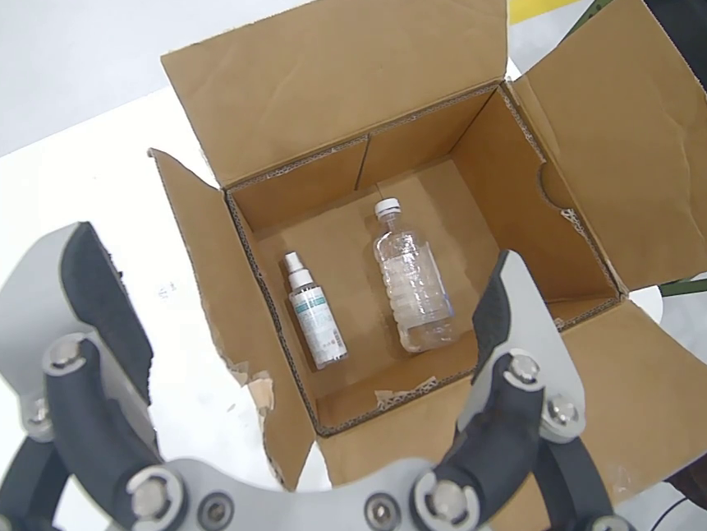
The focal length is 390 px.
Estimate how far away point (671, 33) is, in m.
0.802
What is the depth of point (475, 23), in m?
0.354
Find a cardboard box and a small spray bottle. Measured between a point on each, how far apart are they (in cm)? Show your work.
Cardboard box: pixel (603, 167), depth ≈ 34.2 cm
Small spray bottle: pixel (308, 302), depth ≈ 46.2 cm
Gap in the image plane ≈ 29.9 cm
Depth gap = 46.2 − 34.2 = 12.0 cm
Distance = √(gap in the image plane² + depth gap²) = √(29.9² + 12.0²) = 32.2 cm
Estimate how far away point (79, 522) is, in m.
0.443
